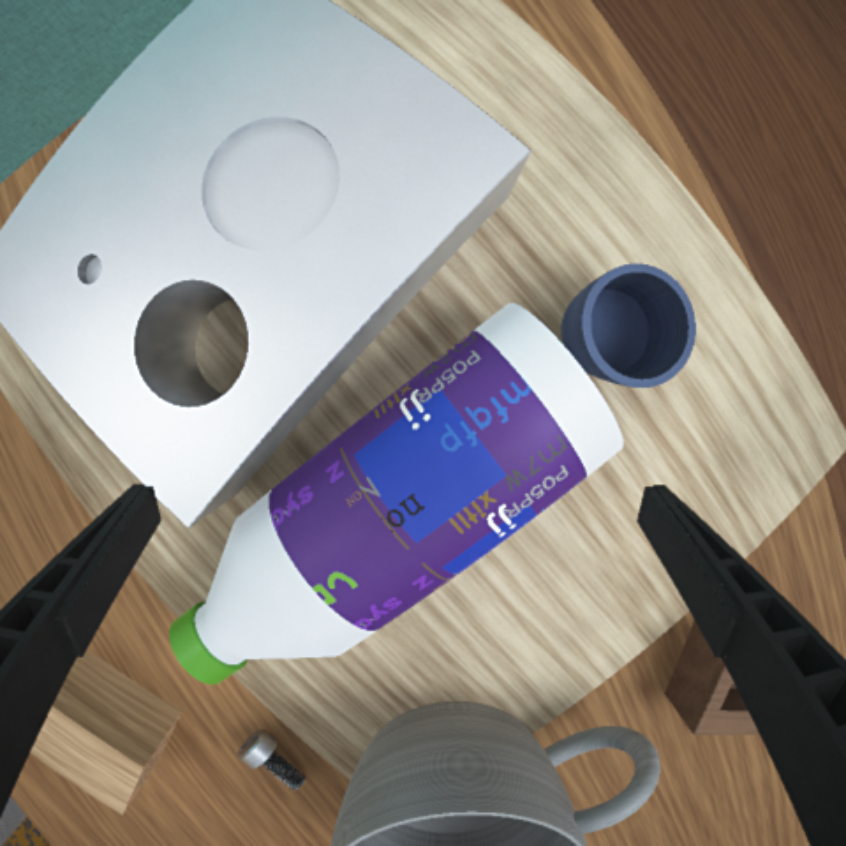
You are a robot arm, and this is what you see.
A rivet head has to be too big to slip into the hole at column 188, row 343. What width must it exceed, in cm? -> About 4.0 centimeters.
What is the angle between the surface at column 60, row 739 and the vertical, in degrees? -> About 90°.
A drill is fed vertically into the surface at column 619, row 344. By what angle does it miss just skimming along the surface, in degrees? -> About 90°.
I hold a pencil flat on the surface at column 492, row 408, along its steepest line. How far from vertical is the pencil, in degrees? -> About 70°.
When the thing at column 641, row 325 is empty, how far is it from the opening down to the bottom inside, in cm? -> About 3.3 centimeters.
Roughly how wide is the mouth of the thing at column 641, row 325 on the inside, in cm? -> About 3.5 centimeters.
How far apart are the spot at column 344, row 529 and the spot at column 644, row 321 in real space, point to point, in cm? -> About 13.7 centimeters.
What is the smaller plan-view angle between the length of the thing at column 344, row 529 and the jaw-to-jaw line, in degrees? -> About 38°.
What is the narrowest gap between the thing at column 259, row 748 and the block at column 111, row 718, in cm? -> About 3.3 centimeters.
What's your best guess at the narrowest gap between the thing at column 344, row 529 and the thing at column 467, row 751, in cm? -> About 4.8 centimeters.
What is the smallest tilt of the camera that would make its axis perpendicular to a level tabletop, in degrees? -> About 6°.
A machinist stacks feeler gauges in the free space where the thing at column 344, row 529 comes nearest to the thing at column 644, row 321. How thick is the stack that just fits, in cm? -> About 0.9 centimeters.
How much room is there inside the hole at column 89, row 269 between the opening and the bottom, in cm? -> About 0.6 centimeters.
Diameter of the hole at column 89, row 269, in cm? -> About 1.0 centimeters.
